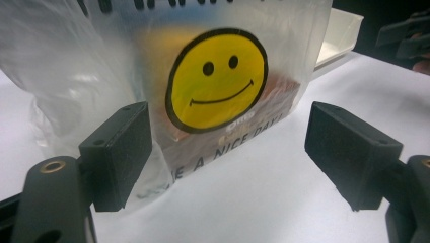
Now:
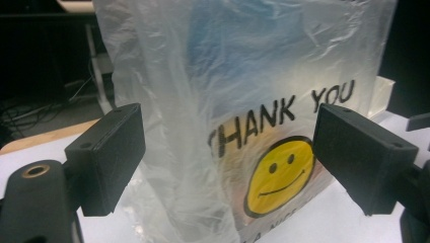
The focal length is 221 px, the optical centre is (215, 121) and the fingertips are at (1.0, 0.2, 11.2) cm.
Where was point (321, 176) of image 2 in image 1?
[276, 96]
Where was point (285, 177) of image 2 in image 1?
[227, 85]
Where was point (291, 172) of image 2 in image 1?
[235, 80]
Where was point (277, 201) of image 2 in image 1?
[218, 116]
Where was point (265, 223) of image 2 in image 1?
[207, 145]
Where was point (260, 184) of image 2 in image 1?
[190, 87]
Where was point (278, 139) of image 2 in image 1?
[212, 26]
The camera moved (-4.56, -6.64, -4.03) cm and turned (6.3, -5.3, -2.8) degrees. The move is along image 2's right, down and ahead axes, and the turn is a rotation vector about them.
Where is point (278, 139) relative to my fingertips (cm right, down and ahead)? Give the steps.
Match in image 1: (212, 26)
Lens distortion: small
Corrected for the turn = (212, 26) rotated by (-6.3, 5.3, 2.8) degrees = (236, 54)
Disparity in y = 54 - 139 = -85 px
Pixels from centre = 54 - 121 = -67 px
Depth = (focal length × move down - pixels from centre × move ahead) / disparity = (221 × (-6.64) - (-67) × (-4.03)) / (-85) = (-1467.44 - 270.01) / (-85) = -1737.45 / (-85) = 20.4 cm
Right of the camera = (x - centre x) × depth / focal length = (278 - 215) × 20.4 / 221 = 5.8 cm
Down from the camera = (y - centre y) × depth / focal length = (139 - 121) × 20.4 / 221 = 1.7 cm
Offset = (right, down, depth) - fingertips = (5.8, 1.7, 20.4) - (1.0, 0.2, 11.2) = (4.8, 1.5, 9.2) cm
Between the fingers? no
